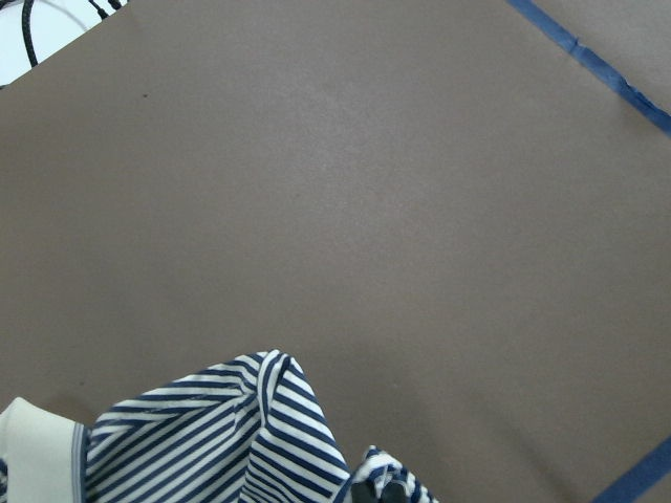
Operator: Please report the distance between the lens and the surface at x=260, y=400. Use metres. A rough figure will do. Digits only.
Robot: 0.18
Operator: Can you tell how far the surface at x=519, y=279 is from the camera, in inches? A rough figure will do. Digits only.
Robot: 9
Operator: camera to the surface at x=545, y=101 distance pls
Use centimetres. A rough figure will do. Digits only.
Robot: 27
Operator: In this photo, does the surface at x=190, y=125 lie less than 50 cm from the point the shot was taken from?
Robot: yes
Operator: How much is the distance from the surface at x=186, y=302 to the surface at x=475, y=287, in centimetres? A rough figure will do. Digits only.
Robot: 15
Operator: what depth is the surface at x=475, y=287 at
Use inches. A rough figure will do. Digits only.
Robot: 9
